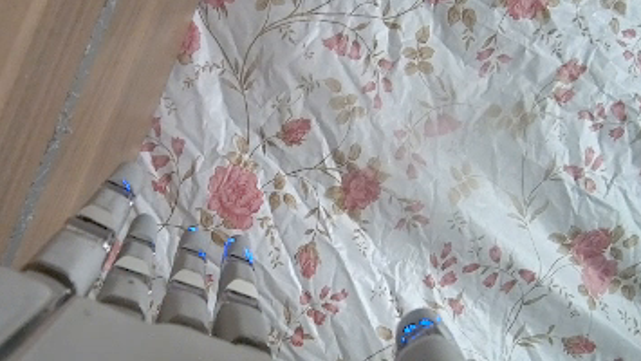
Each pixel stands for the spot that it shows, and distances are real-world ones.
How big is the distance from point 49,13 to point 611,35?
718mm

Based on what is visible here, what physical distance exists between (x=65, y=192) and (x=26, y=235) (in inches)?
2.17

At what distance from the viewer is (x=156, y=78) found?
0.458m

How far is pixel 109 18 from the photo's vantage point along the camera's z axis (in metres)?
0.275

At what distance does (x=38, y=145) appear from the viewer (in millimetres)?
226

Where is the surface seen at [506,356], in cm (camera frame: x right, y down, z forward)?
(25.7, 23.6, 62.6)

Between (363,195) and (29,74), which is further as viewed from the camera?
(363,195)

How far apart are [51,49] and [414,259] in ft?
1.684

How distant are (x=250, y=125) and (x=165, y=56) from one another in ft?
0.463

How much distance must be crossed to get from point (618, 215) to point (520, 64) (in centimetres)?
24.4

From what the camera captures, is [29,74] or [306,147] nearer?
[29,74]

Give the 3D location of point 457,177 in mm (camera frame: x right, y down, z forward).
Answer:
(182, 1, 622)

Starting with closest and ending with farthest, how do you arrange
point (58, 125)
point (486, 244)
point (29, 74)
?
point (29, 74)
point (58, 125)
point (486, 244)

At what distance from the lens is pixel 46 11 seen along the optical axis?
19.3 centimetres

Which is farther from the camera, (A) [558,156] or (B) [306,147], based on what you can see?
(A) [558,156]

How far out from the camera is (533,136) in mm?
649

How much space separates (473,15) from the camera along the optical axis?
630mm

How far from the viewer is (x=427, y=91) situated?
0.620 meters

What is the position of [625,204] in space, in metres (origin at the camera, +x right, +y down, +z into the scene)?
(0.416, 0.039, 0.677)

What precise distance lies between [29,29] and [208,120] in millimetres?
354

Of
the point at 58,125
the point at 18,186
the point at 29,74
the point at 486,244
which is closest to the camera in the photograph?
the point at 29,74

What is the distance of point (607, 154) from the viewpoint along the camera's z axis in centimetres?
67.1

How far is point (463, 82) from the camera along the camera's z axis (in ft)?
2.070
